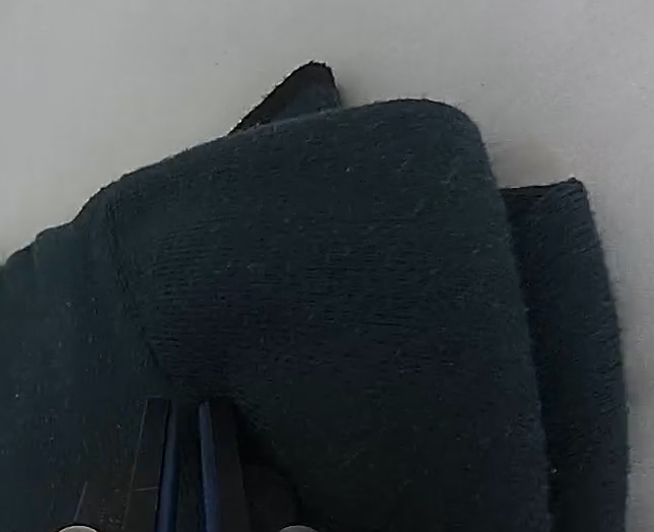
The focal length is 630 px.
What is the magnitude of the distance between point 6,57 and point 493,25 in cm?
40.0

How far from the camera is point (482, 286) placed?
4.11 inches

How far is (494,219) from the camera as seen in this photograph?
0.360ft

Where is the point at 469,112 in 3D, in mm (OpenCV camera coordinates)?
(36, -37, 148)

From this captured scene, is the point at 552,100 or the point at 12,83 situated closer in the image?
the point at 552,100

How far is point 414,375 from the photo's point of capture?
103 mm

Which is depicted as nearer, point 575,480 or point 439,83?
point 575,480

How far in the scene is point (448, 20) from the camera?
0.527 feet

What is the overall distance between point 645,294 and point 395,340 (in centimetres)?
5.1

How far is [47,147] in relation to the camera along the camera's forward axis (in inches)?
11.98

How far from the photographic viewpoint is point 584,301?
109 millimetres

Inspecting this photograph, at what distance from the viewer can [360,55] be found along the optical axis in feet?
0.585

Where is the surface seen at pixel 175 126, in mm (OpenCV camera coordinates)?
(-57, -54, 230)

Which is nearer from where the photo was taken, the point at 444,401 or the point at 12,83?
the point at 444,401

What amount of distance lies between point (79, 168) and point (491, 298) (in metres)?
0.226

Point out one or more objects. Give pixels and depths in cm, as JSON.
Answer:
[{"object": "garment", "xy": [312, 293], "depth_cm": 11.5}]

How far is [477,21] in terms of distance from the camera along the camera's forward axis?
0.154m
